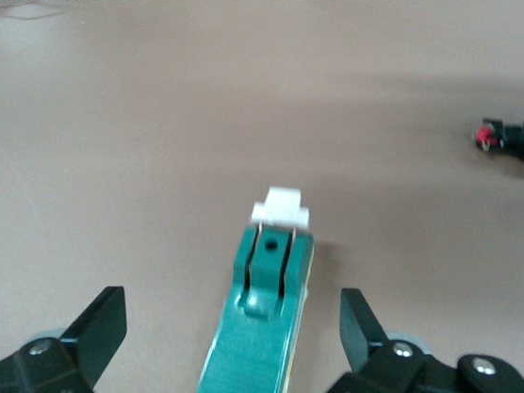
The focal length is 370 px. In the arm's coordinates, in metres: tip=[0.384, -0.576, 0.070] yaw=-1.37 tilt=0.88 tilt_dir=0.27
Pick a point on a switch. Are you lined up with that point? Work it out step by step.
Switch: at (262, 318)
Going straight down, the gripper lands at: (246, 350)
Gap right in the image ~ 0.009 m
Gap up in the image ~ 0.018 m
Image right, in the arm's axes = (cos(yaw), sin(yaw)) = (cos(-1.37), sin(-1.37)) = (0.199, -0.980)
Image up, in the arm's axes = (-sin(yaw), cos(yaw)) = (0.980, 0.199)
Move = gap right * image right + gap up * image up = 0.009 * (0.199, -0.980) + 0.018 * (0.980, 0.199) = (0.019, -0.005) m
Goal = tip + move = (0.384, -0.576) + (0.019, -0.005) = (0.403, -0.581) m
Distance to move = sqrt(0.019**2 + (-0.005)**2) = 0.01965 m
Lined up (within 0.02 m)? 0.01965 < 0.02, so yes
